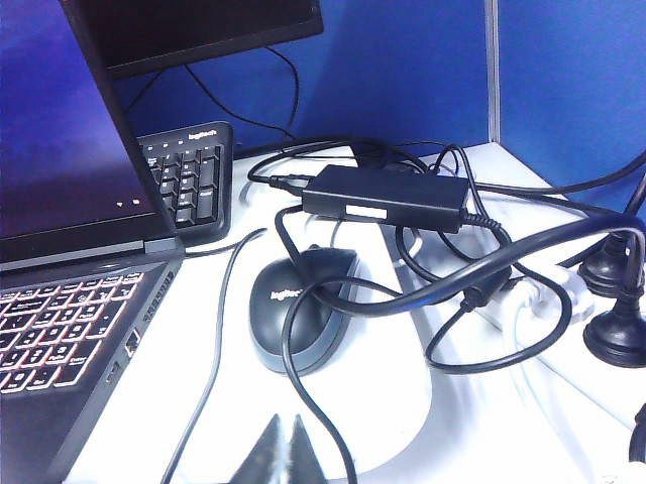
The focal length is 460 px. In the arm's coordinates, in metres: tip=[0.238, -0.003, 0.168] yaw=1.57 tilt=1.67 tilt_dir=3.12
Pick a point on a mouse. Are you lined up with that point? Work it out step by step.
Mouse: pixel (273, 317)
Going straight down, the gripper lands: below the picture
Gap right in the picture ≈ -0.040 m
Gap up in the picture ≈ 0.142 m
Picture right, in the arm's axes = (cos(yaw), sin(yaw)) = (cos(1.57), sin(1.57)) = (0.001, 1.000)
Picture up, in the arm's axes = (-sin(yaw), cos(yaw)) = (-1.000, 0.001)
Move = gap right × picture right + gap up × picture up = -0.040 × (0.001, 1.000) + 0.142 × (-1.000, 0.001) = (-0.142, -0.040) m
New position = tip + move = (0.238, -0.003) + (-0.142, -0.040) = (0.096, -0.043) m
Length of the move = √((-0.142)² + (-0.040)²) = 0.148 m
Lined up (within 0.02 m)? 0.148 ≥ 0.02, so no
